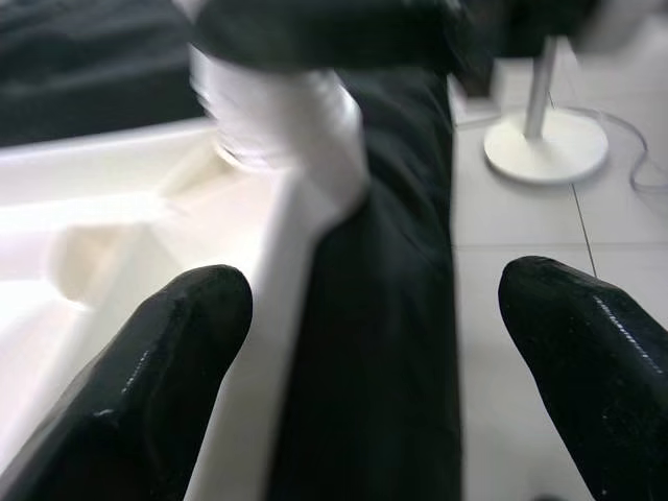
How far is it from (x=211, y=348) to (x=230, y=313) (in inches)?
0.50

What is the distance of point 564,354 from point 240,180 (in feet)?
0.44

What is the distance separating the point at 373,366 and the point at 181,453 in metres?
0.10

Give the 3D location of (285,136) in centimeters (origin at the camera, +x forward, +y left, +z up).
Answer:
(16.0, 2.0, 4.3)

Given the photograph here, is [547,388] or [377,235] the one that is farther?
[377,235]

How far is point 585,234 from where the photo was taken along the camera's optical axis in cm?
91.3

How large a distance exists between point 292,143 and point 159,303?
0.334 feet

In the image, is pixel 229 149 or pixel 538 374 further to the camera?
pixel 229 149

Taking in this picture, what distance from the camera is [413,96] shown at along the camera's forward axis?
23.9 cm

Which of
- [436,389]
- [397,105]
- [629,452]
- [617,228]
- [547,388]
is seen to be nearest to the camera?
[629,452]

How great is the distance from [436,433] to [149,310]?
0.367ft

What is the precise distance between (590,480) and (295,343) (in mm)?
112

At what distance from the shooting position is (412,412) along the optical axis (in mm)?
149

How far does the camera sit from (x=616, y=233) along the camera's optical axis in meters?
0.89

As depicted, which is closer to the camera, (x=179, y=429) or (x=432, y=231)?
(x=179, y=429)

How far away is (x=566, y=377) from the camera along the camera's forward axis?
75mm

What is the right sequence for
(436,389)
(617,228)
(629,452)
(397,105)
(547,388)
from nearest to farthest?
(629,452) < (547,388) < (436,389) < (397,105) < (617,228)

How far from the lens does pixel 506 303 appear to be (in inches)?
3.85

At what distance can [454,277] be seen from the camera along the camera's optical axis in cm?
19.6

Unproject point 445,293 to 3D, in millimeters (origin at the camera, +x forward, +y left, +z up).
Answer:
(181, -44, -18)

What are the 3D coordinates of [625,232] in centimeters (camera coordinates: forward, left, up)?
(88.3, -58.9, 3.8)

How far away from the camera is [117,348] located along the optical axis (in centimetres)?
6.3

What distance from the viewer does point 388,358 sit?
0.16 metres
